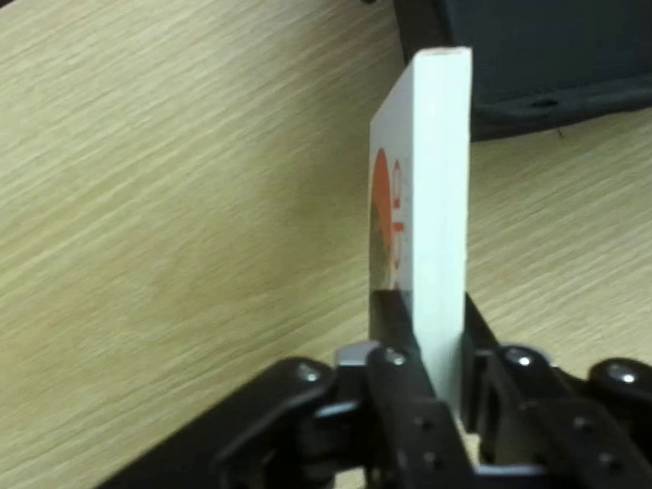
The point at (79,319) appears at a camera distance of 274 mm.
The real-world distance between the point at (172,385) and the point at (558,201) is approximately 196 mm.
The distance between the lens and the point at (558,201) is 283 mm.
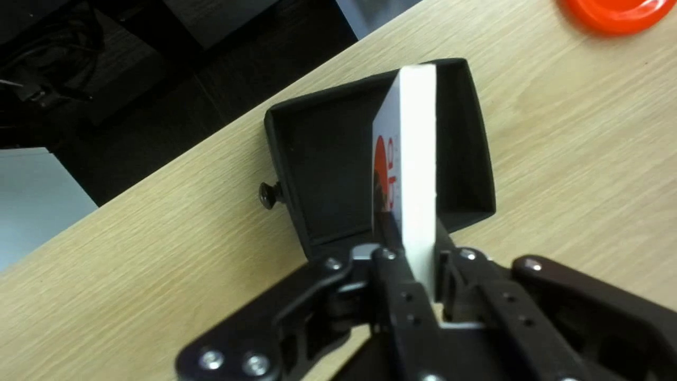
The point at (250,94) appears at a camera distance of 1113 mm.
The real-world distance between the point at (656,163) and the point at (337,65) is approximately 355 mm.
The distance between the lens and the point at (656,163) is 414 mm.
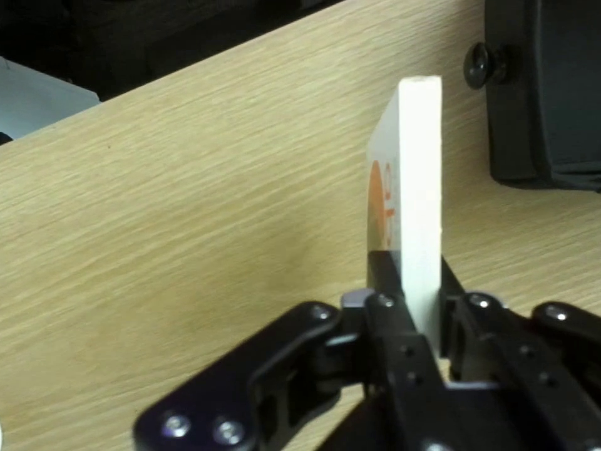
The point at (424,256) appears at a camera distance of 141 mm.
The real-world distance between the point at (211,25) and the point at (129,247) is approximately 876 mm.
The distance between the lens and the point at (129,247) is 297 mm.
